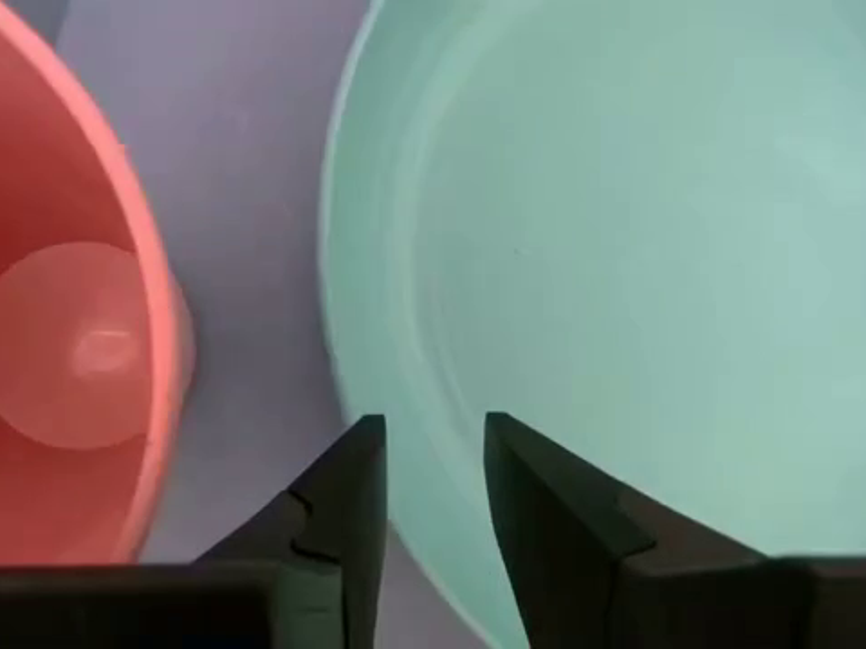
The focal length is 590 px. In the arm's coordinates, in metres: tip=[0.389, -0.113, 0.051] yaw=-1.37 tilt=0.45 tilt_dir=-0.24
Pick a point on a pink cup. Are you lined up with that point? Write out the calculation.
Pink cup: pixel (9, 325)
Where the gripper would land: (378, 412)
Offset right in the image: about -0.092 m
Offset up in the image: about 0.023 m
Image right, in the arm's axes = (cos(yaw), sin(yaw)) = (cos(-1.37), sin(-1.37)) = (0.199, -0.980)
Image up, in the arm's axes = (-sin(yaw), cos(yaw)) = (0.980, 0.199)
Move = offset right * image right + offset up * image up = -0.092 * (0.199, -0.980) + 0.023 * (0.980, 0.199) = (0.004, 0.095) m
Goal = tip + move = (0.389, -0.113) + (0.004, 0.095) = (0.393, -0.018) m
Length of the move = sqrt(0.004^2 + 0.095^2) = 0.095 m
Lined up (within 0.02 m)? 0.095 >= 0.02, so no
